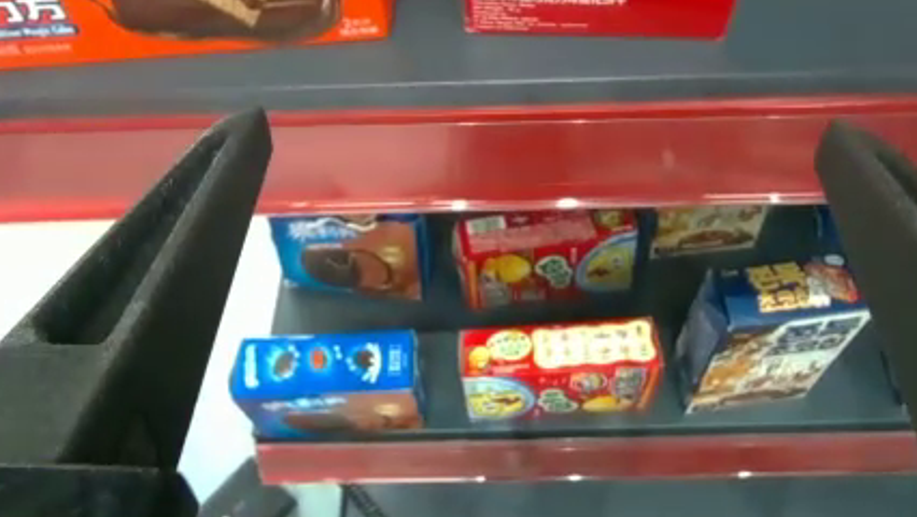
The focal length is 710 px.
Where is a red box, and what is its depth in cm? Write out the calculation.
Location: (560, 367)
Edge pixels: (464, 376), (661, 363)
Apparent size = √((661 - 464)² + (376 - 363)²) = 197 px
Physical size ≈ 14.3 cm
Depth = focal length · physical size / apparent size = 710 · 14.3 / 197 = 51.5 cm
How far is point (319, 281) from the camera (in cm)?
62.7
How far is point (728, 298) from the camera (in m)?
0.467
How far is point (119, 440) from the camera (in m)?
0.077
